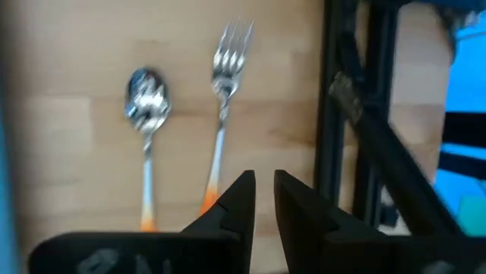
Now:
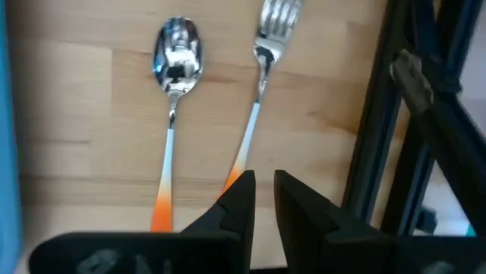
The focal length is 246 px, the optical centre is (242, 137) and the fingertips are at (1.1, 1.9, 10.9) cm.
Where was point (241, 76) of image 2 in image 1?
[204, 108]
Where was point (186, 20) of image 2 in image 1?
[151, 69]
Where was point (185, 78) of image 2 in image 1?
[155, 116]
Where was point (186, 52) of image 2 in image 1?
[154, 95]
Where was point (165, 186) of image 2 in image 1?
[147, 212]
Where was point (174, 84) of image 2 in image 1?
[145, 123]
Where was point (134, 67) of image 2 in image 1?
[110, 111]
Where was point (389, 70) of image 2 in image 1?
[330, 90]
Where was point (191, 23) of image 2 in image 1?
[156, 71]
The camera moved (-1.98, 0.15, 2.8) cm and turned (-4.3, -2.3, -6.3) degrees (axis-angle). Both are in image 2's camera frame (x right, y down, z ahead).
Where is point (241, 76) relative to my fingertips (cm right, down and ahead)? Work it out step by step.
Match in image 1: (204, 108)
Lens distortion: small
Without the rotation = (204, 108) rotated by (4.3, 2.3, 6.3) degrees = (218, 86)
Parallax in x = 218 − 241 = -23 px
Pixels from centre = 218 − 242 = -24 px
Depth = (focal length × move right − pixels from centre × move ahead) ÷ parallax = (246 × (-1.98) − (-24) × 2.8) ÷ (-23) = (-487.08 − (-67.2)) ÷ (-23) = -419.88 ÷ (-23) = 18.3 cm
Right of the camera = (x − centre x) × depth ÷ focal length = (241 − 242) × 18.3 ÷ 246 = -0.1 cm
Down from the camera = (y − centre y) × depth ÷ focal length = (76 − 137) × 18.3 ÷ 246 = -4.5 cm
Offset = (right, down, depth) − fingertips = (-0.1, -4.5, 18.3) − (1.1, 1.9, 10.9) = (-1.2, -6.4, 7.4) cm
If I closed now, would that point be between the fingertips? no
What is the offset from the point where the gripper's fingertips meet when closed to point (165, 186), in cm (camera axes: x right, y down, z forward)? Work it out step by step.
Match in image 1: (147, 212)
Lens distortion: small
Without the rotation = (147, 212) rotated by (4.3, 2.3, 6.3) degrees = (153, 181)
Parallax in x = 153 − 165 = -12 px
Pixels from centre = 153 − 242 = -89 px
Depth = (focal length × move right − pixels from centre × move ahead) ÷ parallax = (246 × (-1.98) − (-89) × 2.8) ÷ (-12) = (-487.08 − (-249.2)) ÷ (-12) = -237.88 ÷ (-12) = 19.8 cm
Right of the camera = (x − centre x) × depth ÷ focal length = (165 − 242) × 19.8 ÷ 246 = -6.2 cm
Down from the camera = (y − centre y) × depth ÷ focal length = (186 − 137) × 19.8 ÷ 246 = 3.9 cm
Offset = (right, down, depth) − fingertips = (-6.2, 3.9, 19.8) − (1.1, 1.9, 10.9) = (-7.3, 2.0, 8.9) cm
If I closed now, would that point be between the fingertips? no
